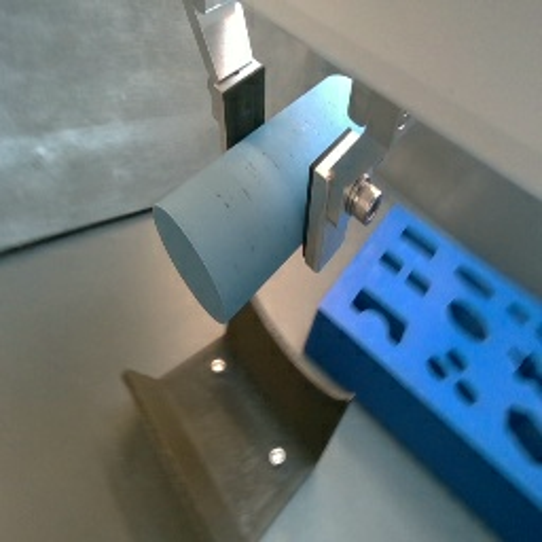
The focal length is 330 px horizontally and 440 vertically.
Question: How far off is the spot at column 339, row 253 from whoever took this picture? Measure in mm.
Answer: 450 mm

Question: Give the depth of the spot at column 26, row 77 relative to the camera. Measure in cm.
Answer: 33.3 cm

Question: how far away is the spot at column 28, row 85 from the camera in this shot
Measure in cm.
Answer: 33.3 cm

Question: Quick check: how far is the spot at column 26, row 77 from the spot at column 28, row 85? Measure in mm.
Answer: 7 mm

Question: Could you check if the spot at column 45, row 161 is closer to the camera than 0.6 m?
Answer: Yes

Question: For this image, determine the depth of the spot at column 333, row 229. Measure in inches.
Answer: 4.8 in

